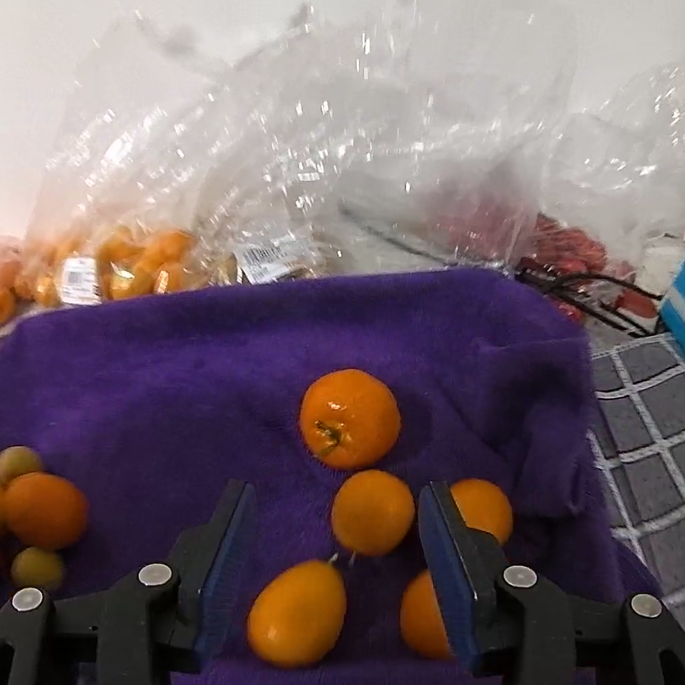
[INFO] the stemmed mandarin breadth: 4.3 cm.
